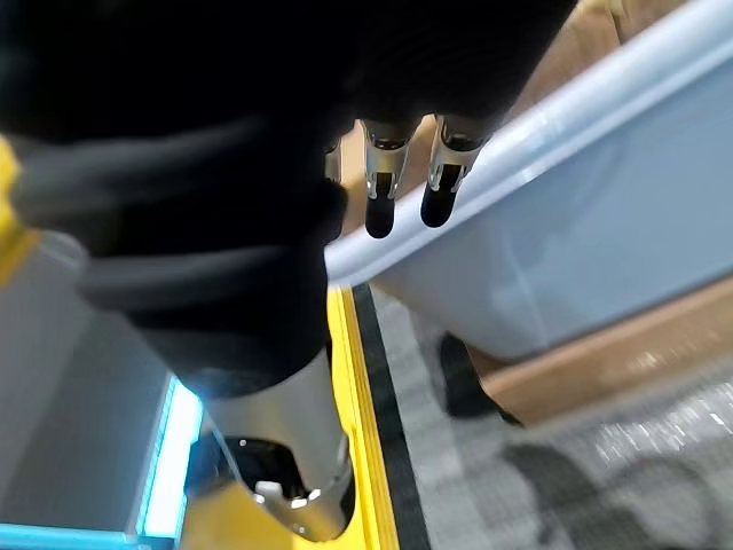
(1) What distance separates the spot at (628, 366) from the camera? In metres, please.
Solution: 0.397 m
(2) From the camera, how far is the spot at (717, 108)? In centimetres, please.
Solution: 17.5 cm
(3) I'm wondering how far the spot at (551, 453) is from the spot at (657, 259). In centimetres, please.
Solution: 34.5 cm
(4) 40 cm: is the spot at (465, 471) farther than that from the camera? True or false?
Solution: True
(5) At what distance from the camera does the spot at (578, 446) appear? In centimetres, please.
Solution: 47.9 cm
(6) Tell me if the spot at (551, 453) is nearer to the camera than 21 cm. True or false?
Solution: False
